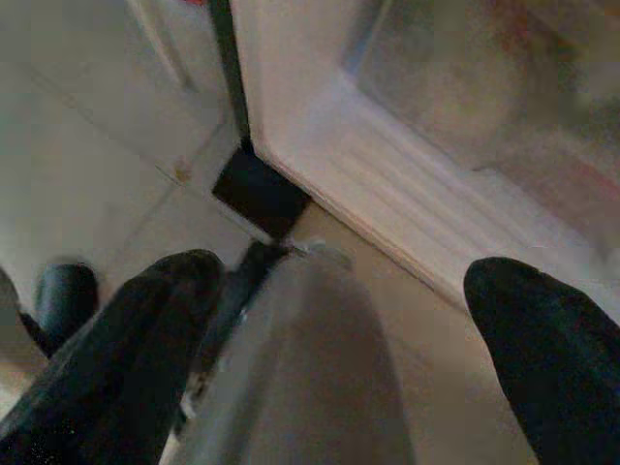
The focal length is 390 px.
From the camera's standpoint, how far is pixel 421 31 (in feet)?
0.987

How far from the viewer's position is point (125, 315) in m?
0.067

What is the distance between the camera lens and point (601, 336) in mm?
63

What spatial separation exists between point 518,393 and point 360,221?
33.8 centimetres

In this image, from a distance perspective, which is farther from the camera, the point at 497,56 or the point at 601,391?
the point at 497,56

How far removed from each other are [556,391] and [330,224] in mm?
406

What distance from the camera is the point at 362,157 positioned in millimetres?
383

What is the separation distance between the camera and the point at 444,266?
0.401m

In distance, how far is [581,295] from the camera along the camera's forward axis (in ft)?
0.240

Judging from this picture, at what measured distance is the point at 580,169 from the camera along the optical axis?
34.3 centimetres

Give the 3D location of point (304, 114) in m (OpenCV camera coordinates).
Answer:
(-0.005, -0.109, 0.376)

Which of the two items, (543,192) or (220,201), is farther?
(220,201)

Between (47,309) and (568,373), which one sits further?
(47,309)

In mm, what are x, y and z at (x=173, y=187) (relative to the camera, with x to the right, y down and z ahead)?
(-179, -54, 516)

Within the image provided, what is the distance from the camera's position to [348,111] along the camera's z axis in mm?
377

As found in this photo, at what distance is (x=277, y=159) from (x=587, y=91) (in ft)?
0.865

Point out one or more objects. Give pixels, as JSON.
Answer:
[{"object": "small black block", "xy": [260, 190]}]

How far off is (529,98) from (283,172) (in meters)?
0.237
